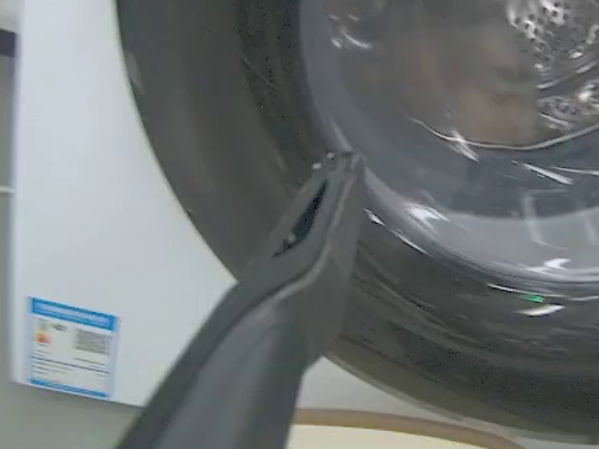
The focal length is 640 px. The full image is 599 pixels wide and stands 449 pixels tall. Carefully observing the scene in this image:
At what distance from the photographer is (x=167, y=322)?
57.7cm

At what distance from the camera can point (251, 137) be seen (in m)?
0.419

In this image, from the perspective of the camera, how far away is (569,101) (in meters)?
0.417

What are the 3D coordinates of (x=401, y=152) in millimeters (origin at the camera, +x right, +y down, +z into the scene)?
(72, -51, 463)

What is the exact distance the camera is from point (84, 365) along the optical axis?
0.626m

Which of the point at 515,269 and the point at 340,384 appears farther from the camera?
the point at 340,384

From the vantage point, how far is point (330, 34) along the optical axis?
1.355 ft

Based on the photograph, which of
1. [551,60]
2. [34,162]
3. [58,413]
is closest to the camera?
[551,60]

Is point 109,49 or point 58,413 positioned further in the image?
point 58,413

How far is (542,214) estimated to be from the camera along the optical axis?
0.443 m

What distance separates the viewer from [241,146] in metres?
0.421

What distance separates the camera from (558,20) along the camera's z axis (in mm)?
384

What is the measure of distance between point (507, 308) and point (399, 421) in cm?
14.6

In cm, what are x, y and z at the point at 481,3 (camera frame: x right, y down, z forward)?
(11.4, -14.4, 39.1)

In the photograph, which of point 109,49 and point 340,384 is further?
point 340,384

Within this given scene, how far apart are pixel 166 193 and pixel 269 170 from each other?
9.6 cm

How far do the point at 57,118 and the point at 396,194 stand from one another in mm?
228

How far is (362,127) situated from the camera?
453 millimetres

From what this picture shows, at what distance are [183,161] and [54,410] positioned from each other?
348 mm

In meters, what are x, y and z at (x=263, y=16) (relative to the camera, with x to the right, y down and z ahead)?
(-0.023, -0.123, 0.385)

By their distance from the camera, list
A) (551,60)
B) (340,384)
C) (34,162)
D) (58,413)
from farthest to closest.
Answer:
1. (58,413)
2. (340,384)
3. (34,162)
4. (551,60)

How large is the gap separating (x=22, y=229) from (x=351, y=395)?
11.33 inches

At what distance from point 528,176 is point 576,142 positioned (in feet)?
0.145
